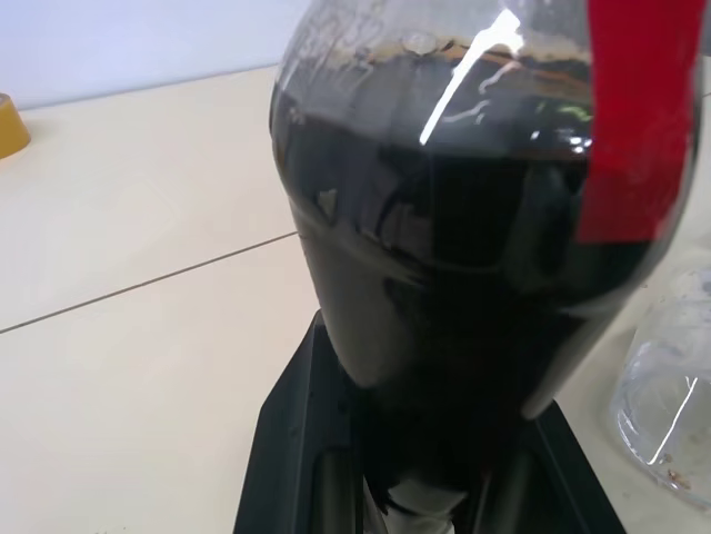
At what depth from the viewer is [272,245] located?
0.267 metres

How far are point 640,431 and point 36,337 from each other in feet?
0.904

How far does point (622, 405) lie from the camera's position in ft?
0.584

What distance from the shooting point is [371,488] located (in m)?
0.071

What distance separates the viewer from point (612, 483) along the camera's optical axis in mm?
156

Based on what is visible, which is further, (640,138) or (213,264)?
(213,264)

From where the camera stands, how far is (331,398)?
6.5 centimetres

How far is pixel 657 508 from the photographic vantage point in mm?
149

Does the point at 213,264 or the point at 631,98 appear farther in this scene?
the point at 213,264

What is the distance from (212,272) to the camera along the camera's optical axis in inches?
9.81

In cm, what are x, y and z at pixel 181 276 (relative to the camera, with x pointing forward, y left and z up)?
(24.7, 9.8, -0.4)

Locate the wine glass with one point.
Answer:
[667, 411]

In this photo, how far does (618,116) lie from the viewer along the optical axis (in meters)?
0.056

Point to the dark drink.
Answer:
(444, 312)

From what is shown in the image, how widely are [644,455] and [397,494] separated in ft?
0.471

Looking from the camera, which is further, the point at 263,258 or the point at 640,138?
the point at 263,258

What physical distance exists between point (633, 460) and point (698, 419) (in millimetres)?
36

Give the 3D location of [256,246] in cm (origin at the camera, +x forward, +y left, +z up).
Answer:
(26.6, 6.0, 1.4)
